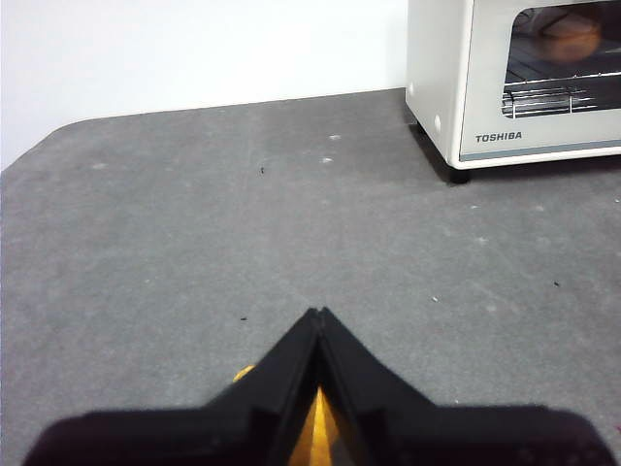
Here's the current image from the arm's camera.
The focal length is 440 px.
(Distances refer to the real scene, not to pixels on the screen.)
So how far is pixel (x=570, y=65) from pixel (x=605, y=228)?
About 13.7 centimeters.
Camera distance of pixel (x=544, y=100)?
About 38.0 centimeters.
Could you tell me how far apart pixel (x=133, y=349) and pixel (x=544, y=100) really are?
About 38.0 centimeters.
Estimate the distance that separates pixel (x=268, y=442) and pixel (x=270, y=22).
About 71.1 centimeters.
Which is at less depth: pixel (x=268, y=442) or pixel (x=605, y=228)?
Pixel (x=268, y=442).
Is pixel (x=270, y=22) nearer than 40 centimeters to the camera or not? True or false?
False.
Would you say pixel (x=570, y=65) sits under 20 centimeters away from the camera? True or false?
False.
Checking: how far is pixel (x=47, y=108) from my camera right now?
About 72.1 centimeters.
